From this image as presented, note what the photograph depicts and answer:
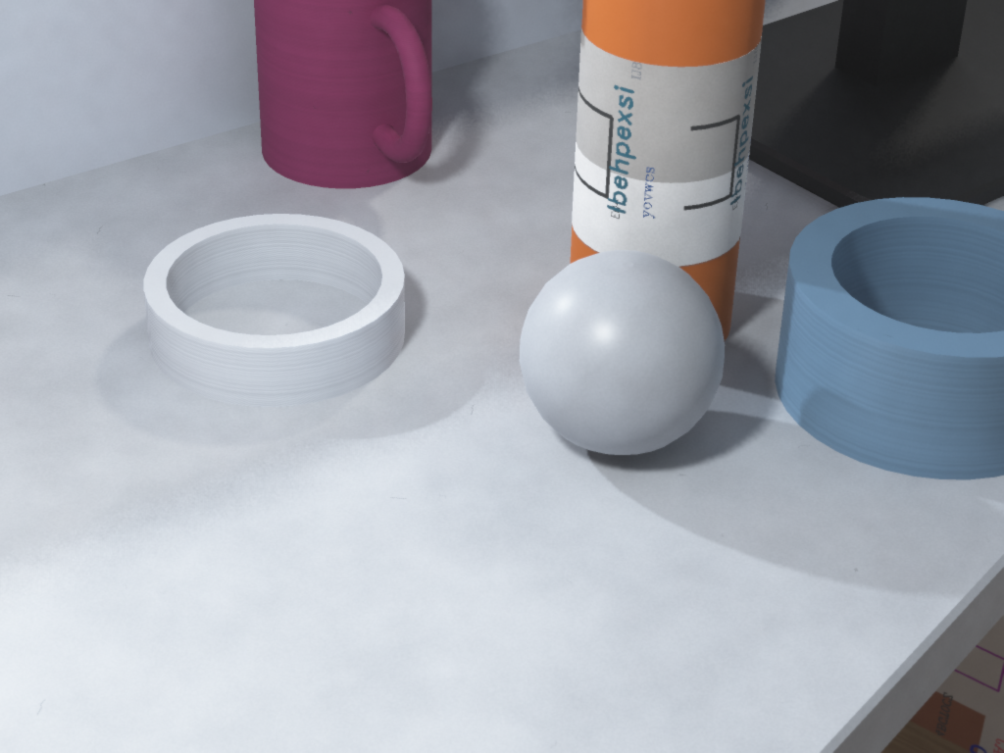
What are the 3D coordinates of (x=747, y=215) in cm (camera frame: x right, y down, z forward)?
(9.9, -6.5, 77.1)

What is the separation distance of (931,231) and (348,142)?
23.7 cm

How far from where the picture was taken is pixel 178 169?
792mm

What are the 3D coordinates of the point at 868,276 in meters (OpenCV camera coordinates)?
(0.131, -0.036, 0.683)

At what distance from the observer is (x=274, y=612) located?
1.854 feet

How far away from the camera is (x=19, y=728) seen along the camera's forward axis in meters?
0.523

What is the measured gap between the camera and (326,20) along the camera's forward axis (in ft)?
2.429

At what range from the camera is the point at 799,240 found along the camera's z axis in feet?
2.159

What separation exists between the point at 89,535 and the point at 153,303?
0.331 feet

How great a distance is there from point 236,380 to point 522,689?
0.550ft

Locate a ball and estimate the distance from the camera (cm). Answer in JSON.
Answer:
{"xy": [622, 352], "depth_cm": 59.1}

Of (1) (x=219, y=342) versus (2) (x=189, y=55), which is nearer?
(1) (x=219, y=342)

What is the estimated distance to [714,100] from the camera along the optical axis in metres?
0.624

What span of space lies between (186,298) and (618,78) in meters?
0.184

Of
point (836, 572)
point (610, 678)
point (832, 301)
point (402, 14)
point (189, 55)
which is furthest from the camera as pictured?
point (189, 55)

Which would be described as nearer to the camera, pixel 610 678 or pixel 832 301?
pixel 610 678

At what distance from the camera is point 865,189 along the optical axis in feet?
2.526

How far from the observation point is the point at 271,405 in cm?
65.2
